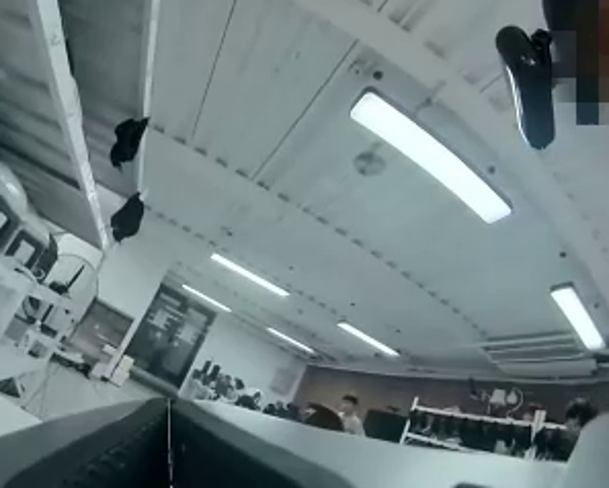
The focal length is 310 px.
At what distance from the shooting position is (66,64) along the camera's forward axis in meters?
0.437

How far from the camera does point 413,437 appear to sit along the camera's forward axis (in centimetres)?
434.2

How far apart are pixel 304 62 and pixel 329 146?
0.723 m

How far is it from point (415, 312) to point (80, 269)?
4.119 meters

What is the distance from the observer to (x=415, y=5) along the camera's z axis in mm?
1449

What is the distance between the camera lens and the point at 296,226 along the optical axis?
11.639 feet

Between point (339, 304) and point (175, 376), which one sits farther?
point (339, 304)

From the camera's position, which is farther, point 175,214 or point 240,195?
point 175,214

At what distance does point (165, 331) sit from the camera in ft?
13.737

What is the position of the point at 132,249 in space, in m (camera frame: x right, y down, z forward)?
(-2.548, 0.076, 4.179)

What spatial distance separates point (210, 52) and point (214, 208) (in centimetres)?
212.8

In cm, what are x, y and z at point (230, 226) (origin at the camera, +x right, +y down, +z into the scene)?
(-95.0, -23.5, 406.6)

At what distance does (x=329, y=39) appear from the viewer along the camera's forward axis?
1.720 m

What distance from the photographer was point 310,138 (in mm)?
2457

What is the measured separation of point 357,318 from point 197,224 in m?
2.869

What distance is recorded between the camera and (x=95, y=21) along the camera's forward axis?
2.367 ft

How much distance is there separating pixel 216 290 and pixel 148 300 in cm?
105.7

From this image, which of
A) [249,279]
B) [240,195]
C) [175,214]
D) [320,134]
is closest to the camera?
[320,134]

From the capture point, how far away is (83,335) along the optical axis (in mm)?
3847

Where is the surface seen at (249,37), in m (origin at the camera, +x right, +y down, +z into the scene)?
(-0.253, -1.308, 1.783)

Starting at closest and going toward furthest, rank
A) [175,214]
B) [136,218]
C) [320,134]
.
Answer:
[136,218] → [320,134] → [175,214]

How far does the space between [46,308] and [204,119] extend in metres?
2.245

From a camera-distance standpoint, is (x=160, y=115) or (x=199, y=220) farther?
(x=199, y=220)
